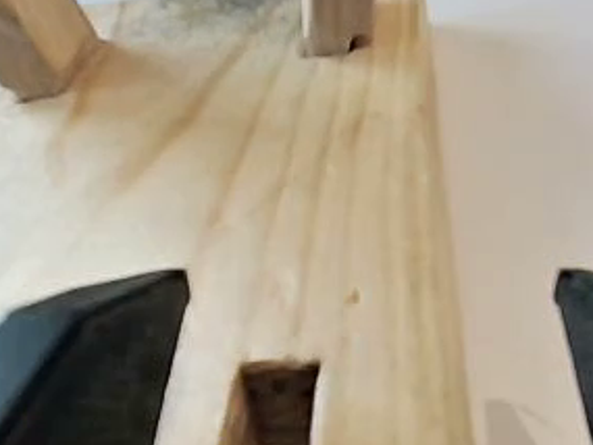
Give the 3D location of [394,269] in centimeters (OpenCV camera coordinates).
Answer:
(1.8, 0.9, 11.4)

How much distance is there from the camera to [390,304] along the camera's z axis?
0.11 m

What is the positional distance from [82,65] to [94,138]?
5.0 cm

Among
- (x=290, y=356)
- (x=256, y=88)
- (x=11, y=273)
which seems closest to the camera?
(x=290, y=356)

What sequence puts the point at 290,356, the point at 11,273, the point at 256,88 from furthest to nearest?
the point at 256,88, the point at 11,273, the point at 290,356

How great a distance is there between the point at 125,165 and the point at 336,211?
0.199ft

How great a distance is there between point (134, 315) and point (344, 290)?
0.04 metres

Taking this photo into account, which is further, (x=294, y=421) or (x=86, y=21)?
(x=86, y=21)

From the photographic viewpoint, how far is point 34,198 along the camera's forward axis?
162 millimetres

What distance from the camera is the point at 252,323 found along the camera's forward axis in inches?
4.40

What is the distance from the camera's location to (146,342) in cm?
8.6

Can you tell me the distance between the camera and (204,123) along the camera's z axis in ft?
0.56

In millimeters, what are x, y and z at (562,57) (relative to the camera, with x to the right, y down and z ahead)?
(85, -53, 199)

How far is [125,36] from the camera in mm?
231

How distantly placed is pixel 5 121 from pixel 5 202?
0.152ft

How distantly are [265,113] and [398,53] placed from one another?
0.144 feet

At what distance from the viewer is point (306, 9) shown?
191 millimetres

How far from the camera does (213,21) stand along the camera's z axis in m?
0.23

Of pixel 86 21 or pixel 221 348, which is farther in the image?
pixel 86 21

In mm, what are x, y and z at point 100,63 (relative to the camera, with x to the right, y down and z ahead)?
(-63, -51, 216)

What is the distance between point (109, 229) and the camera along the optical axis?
14.4cm

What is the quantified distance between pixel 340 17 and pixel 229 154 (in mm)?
60

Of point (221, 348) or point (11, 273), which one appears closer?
point (221, 348)
